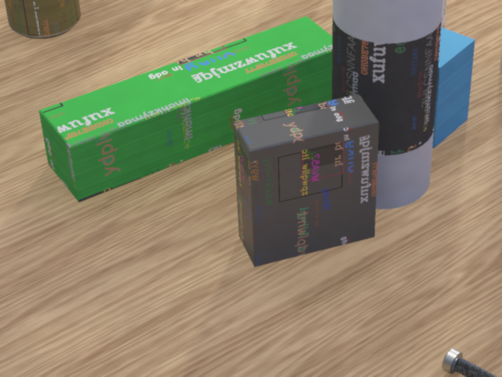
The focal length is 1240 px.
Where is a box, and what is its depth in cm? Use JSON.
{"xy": [183, 107], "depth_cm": 74.9}
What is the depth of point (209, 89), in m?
0.76
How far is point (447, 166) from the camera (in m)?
0.76
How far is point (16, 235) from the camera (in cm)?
72.4
